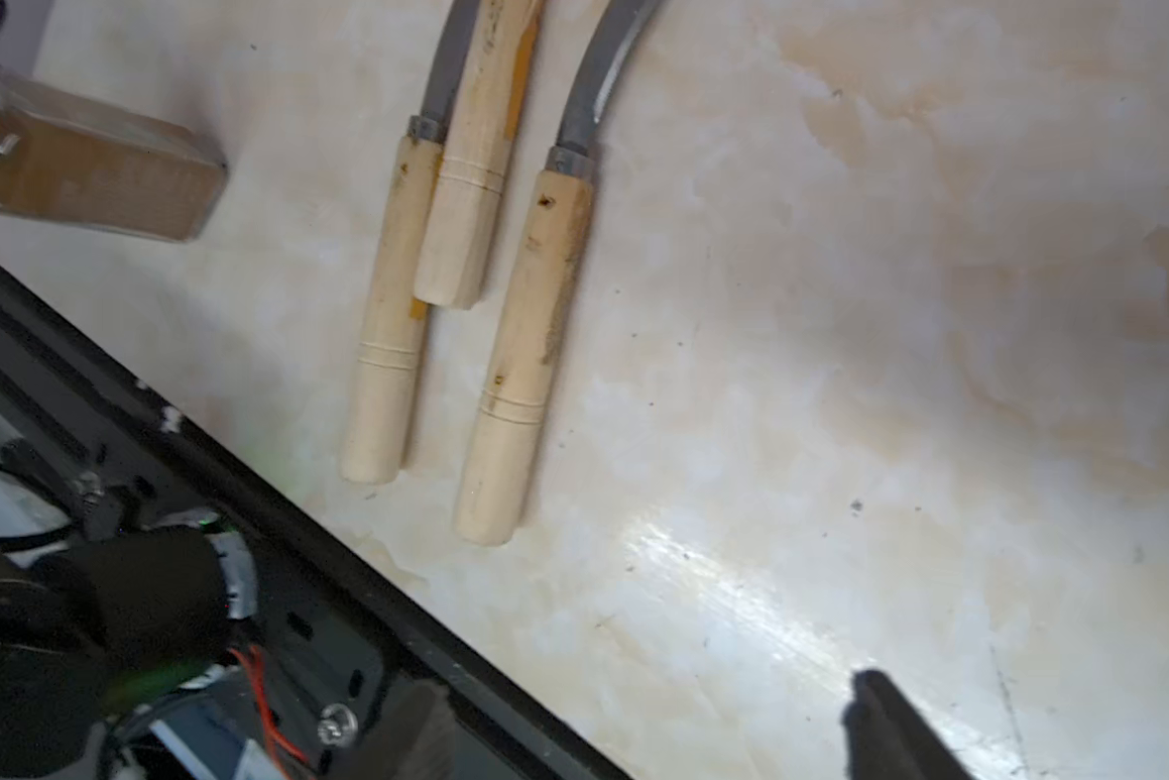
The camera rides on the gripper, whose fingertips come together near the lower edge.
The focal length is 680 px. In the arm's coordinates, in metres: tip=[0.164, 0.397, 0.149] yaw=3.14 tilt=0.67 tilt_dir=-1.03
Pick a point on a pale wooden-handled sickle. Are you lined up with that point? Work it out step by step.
Pale wooden-handled sickle: at (521, 369)
Spot straight below the gripper: (815, 546)
Gap right in the picture ≈ -0.098 m
Gap up in the picture ≈ 0.053 m
Picture right, in the arm's axes = (cos(yaw), sin(yaw)) = (cos(3.14), sin(3.14)) = (-1.000, 0.002)
Picture up, in the arm's axes = (-sin(yaw), cos(yaw)) = (-0.002, -1.000)
Move = gap right · picture right + gap up · picture up = -0.098 · (-1.000, 0.002) + 0.053 · (-0.002, -1.000) = (0.098, -0.053) m
Target = tip + move = (0.164, 0.397) + (0.098, -0.053) = (0.262, 0.344) m
Length of the move = √(0.098² + (-0.053)²) = 0.111 m
Lined up (within 0.02 m)? 0.111 ≥ 0.02, so no
